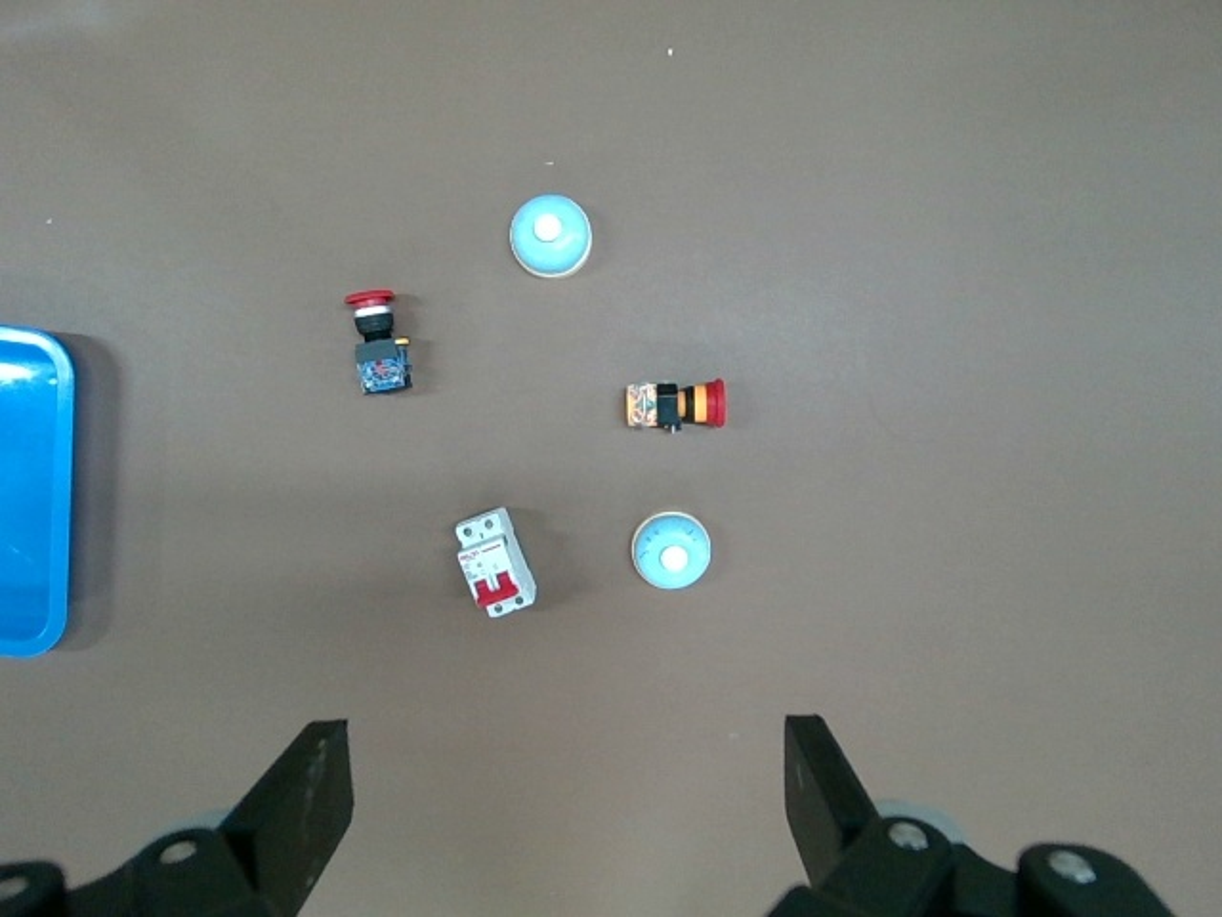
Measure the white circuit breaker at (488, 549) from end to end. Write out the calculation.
Actual span ~ 7.7 cm
Opposite edges: (476, 516), (511, 610)
Span in pixels = sqrt((511 - 476)**2 + (610 - 516)**2) = 100 px
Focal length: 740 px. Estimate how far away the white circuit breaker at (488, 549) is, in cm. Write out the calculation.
Distance from the camera = focal length * actual span / span in pixels = 740 * 7.7 / 100 = 57.0 cm
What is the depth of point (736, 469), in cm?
60.4
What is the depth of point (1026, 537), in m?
0.608
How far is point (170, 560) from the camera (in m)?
0.613
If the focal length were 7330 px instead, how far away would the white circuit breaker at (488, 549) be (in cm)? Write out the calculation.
Distance from the camera = focal length * actual span / span in pixels = 7330 * 7.7 / 100 = 564.4 cm
